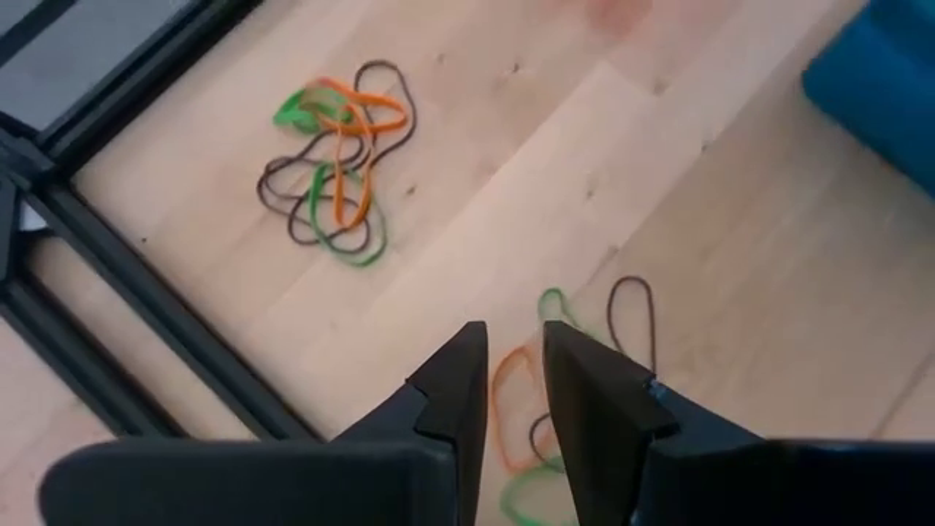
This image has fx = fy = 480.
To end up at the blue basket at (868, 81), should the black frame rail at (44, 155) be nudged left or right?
right
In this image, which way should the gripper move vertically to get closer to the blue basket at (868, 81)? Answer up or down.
up
